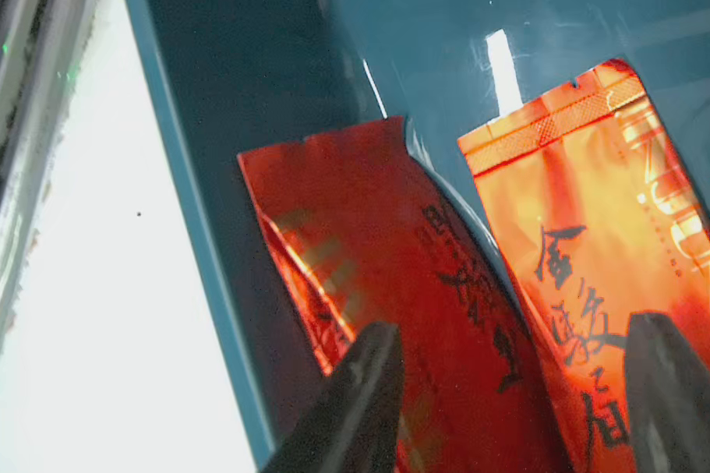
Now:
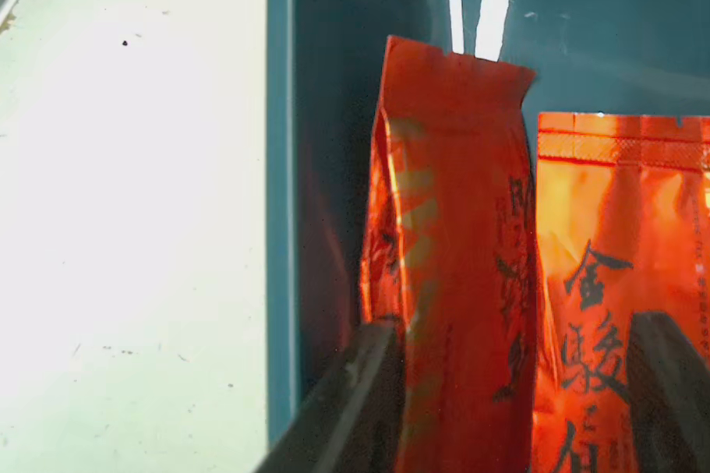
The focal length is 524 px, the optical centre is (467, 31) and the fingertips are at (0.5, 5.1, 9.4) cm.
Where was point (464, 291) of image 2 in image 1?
[416, 315]
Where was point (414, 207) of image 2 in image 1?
[331, 274]
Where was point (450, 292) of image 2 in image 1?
[402, 322]
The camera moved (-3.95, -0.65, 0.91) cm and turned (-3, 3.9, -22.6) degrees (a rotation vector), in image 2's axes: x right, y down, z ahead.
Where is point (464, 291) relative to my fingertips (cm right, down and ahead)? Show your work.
In image 1: (416, 315)
Lens distortion: small
With the camera's turn undone = (416, 315) rotated by (3, -3.9, 22.6) degrees = (283, 238)
Shift in x = 283 - 464 = -181 px
Pixels from centre = 283 - 467 = -184 px
Depth = (focal length * move right - pixels from centre * move ahead) / shift = (524 * (-3.95) - (-184) * 0.91) / (-181) = (-2069.8 - (-167.44)) / (-181) = -1902.36 / (-181) = 10.5 cm
Right of the camera ~ -0.1 cm
Down from the camera ~ 4.9 cm
Offset = (right, down, depth) - fingertips = (-0.1, 4.9, 10.5) - (0.5, 5.1, 9.4) = (-0.6, -0.2, 1.1) cm
Would the fingertips close on that exact spot? maybe
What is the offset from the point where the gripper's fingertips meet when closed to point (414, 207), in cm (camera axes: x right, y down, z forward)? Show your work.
In image 1: (331, 274)
Lens distortion: small
With the camera's turn undone = (331, 274) rotated by (3, -3.9, 22.6) degrees = (217, 170)
Shift in x = 217 - 414 = -197 px
Pixels from centre = 217 - 467 = -250 px
Depth = (focal length * move right - pixels from centre * move ahead) / shift = (524 * (-3.95) - (-250) * 0.91) / (-197) = (-2069.8 - (-227.5)) / (-197) = -1842.3 / (-197) = 9.4 cm
Right of the camera ~ -1.0 cm
Down from the camera ~ 2.9 cm
Offset = (right, down, depth) - fingertips = (-1.0, 2.9, 9.4) - (0.5, 5.1, 9.4) = (-1.5, -2.2, 0.0) cm
Would the fingertips close on that exact spot? no
